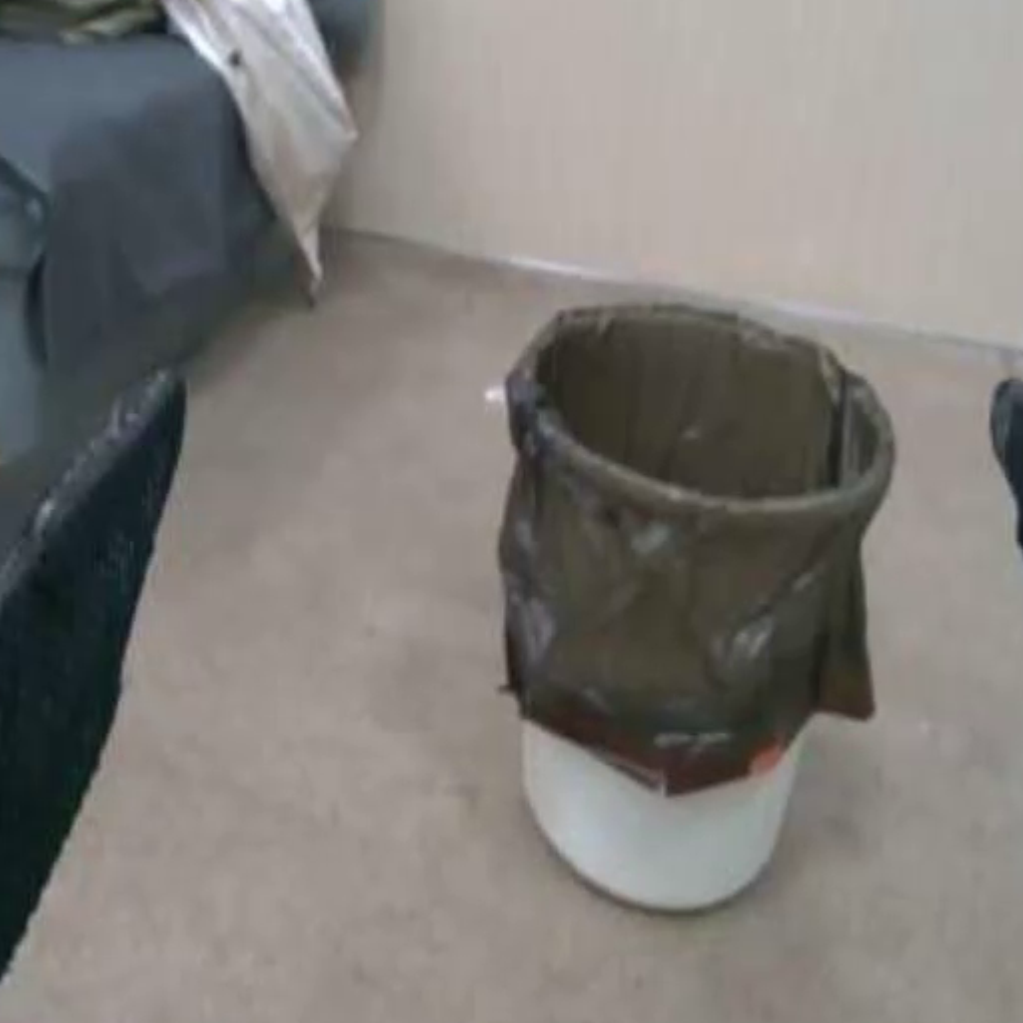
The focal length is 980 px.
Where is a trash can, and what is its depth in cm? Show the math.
Pixel: (680, 674)
Edges: (507, 598), (864, 617)
Apparent size = √((864 - 507)² + (617 - 598)²) = 358 px
True size ≈ 22.8 cm
Distance from the camera = focal length × true size / apparent size = 980 × 22.8 / 358 = 62.4 cm
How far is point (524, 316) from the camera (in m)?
1.449
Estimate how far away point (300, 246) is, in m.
1.355
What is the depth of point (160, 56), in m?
1.158
